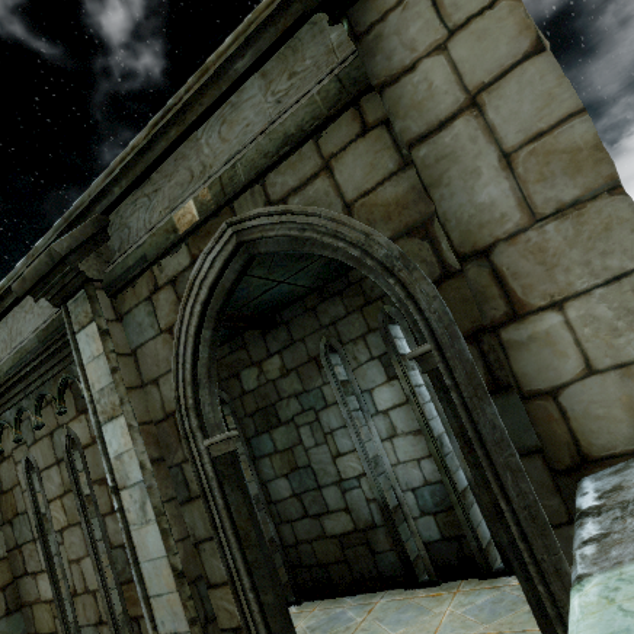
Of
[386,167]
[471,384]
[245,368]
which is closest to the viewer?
[471,384]

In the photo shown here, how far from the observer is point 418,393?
6.27 m

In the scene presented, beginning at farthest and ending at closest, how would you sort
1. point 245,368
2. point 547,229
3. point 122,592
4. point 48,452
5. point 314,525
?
point 245,368, point 314,525, point 48,452, point 122,592, point 547,229

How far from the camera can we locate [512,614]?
4.57 meters

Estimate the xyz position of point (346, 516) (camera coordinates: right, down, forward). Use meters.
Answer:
(0.41, 2.89, 6.54)

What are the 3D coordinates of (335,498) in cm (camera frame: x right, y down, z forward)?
(25, 266, 664)

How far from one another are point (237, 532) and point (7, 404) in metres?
3.81

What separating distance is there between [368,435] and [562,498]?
4.34 m

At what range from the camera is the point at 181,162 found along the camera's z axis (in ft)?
13.5

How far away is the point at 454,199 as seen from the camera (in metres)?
2.49

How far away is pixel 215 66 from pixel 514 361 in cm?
310

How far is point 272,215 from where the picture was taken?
132 inches

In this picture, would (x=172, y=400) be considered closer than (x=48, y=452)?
Yes

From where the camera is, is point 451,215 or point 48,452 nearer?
point 451,215

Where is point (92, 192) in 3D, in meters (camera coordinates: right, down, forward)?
(-2.20, -1.20, 4.44)

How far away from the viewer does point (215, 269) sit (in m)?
3.60

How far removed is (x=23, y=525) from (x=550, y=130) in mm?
6584

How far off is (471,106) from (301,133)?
3.87 ft

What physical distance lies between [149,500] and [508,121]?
3600 mm

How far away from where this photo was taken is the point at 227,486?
3560 millimetres

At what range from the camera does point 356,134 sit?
10.4ft

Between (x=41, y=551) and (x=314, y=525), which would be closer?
(x=41, y=551)

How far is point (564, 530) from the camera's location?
2.50 metres
